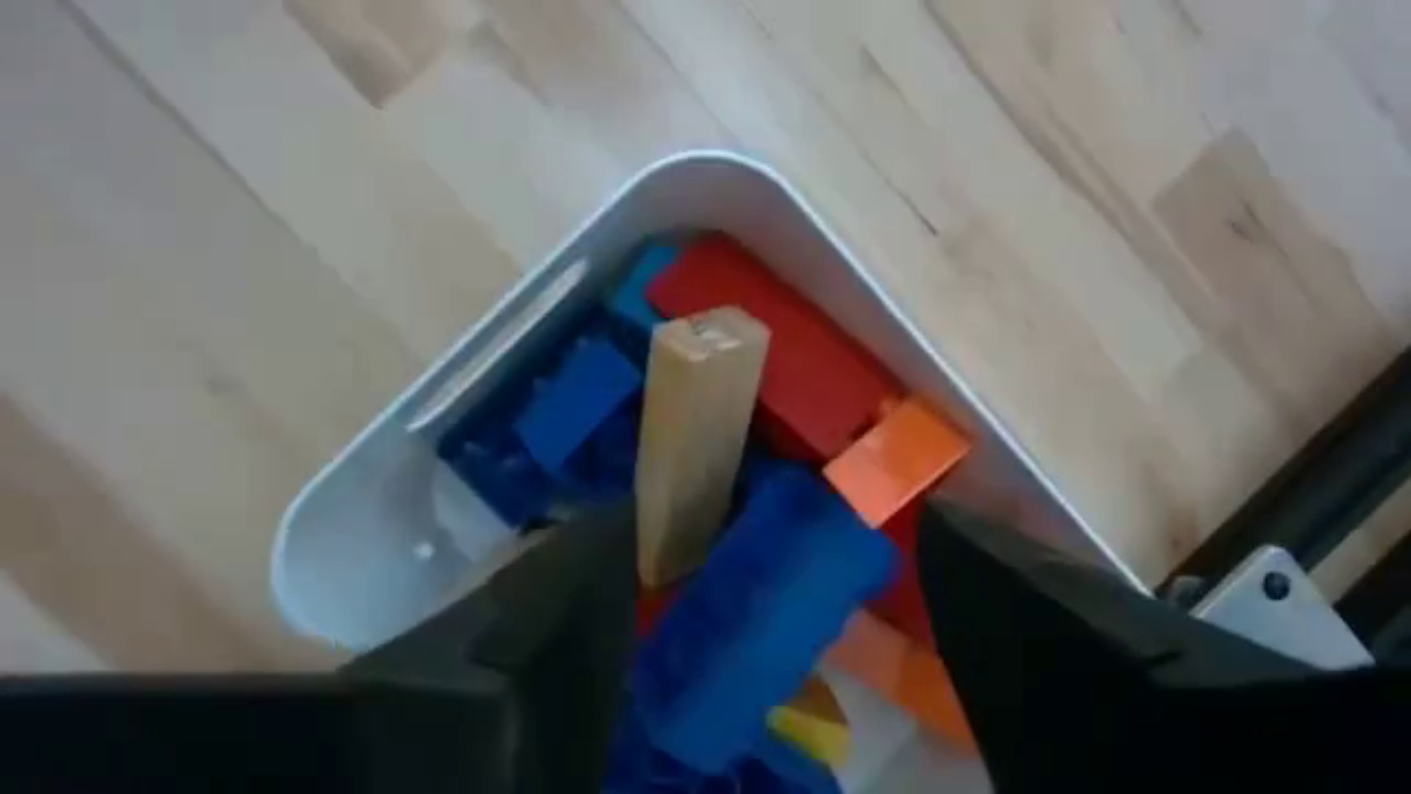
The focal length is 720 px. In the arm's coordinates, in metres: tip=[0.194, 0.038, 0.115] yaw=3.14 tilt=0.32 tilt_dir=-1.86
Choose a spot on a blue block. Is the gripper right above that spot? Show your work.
Blue block: pixel (761, 596)
Where the gripper would land: (741, 470)
Gap right in the image: about 0.003 m
Gap up in the image: about -0.027 m
Image right, in the arm's axes = (cos(yaw), sin(yaw)) = (cos(3.14), sin(3.14)) = (-1.000, 0.002)
Image up, in the arm's axes = (-sin(yaw), cos(yaw)) = (-0.002, -1.000)
Move = gap right * image right + gap up * image up = 0.003 * (-1.000, 0.002) + (-0.027) * (-0.002, -1.000) = (-0.003, 0.027) m
New position = tip + move = (0.194, 0.038) + (-0.003, 0.027) = (0.191, 0.065) m
Length of the move = sqrt((-0.003)^2 + 0.027^2) = 0.027 m
Lined up (within 0.02 m)? 0.027 >= 0.02, so no
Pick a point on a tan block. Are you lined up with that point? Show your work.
Tan block: pixel (702, 431)
Where the gripper would land: (741, 470)
Gap right in the image: about -0.010 m
Gap up in the image: about 0.009 m
Image right, in the arm's axes = (cos(yaw), sin(yaw)) = (cos(3.14), sin(3.14)) = (-1.000, 0.002)
Image up, in the arm's axes = (-sin(yaw), cos(yaw)) = (-0.002, -1.000)
Move = gap right * image right + gap up * image up = -0.010 * (-1.000, 0.002) + 0.009 * (-0.002, -1.000) = (0.010, -0.009) m
New position = tip + move = (0.194, 0.038) + (0.010, -0.009) = (0.204, 0.029) m
Length of the move = sqrt(0.010^2 + (-0.009)^2) = 0.013 m
Lined up (within 0.02 m)? 0.013 < 0.02, so yes
